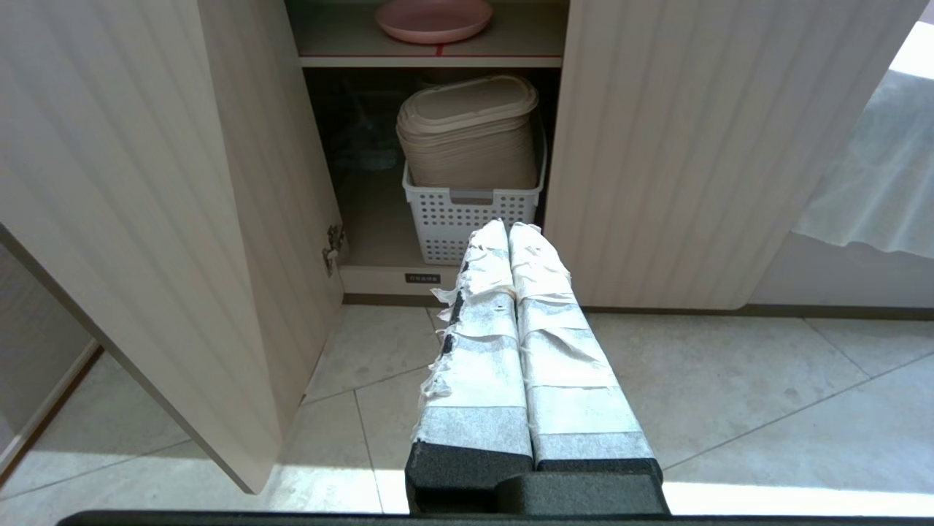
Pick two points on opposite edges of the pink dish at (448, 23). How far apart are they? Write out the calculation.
Real size ≈ 18.2 cm
Edge pixels: (376, 23), (489, 23)
Apparent size = 489 − 376 = 113 px
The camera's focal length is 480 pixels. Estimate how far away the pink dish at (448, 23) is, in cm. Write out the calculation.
Distance = focal length × real size / apparent size = 480 × 18.2 / 113 = 77.3 cm
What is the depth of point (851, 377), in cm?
84.6
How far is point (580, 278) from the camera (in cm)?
88.2
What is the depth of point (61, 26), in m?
0.33
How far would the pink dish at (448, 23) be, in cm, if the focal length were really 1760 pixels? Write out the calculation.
Distance = focal length × real size / apparent size = 1760 × 18.2 / 113 = 283.5 cm
